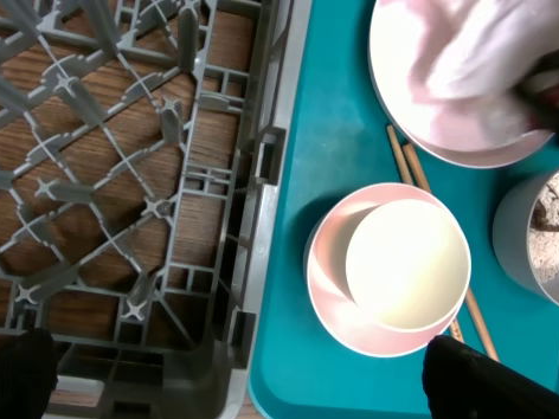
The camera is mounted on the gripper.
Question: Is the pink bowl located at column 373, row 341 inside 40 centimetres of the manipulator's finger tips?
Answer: yes

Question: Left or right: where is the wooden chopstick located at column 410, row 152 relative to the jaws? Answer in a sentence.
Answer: I'm going with right.

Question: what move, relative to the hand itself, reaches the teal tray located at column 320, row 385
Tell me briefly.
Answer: Estimate: 6.2 centimetres right, 18.3 centimetres down and 14.3 centimetres forward.

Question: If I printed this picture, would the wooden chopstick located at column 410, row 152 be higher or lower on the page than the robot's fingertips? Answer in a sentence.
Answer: In the picture, the wooden chopstick located at column 410, row 152 appears higher than the robot's fingertips.

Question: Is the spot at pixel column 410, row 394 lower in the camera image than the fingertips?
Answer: Yes.

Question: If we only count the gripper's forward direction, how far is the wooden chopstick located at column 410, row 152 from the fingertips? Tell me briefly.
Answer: About 22.9 centimetres along the axis.

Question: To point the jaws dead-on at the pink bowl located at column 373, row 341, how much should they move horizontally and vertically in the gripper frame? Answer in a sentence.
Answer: The sideways and vertical offset from the gripper's axis to the pink bowl located at column 373, row 341 is 9.4 centimetres right and 12.9 centimetres down.

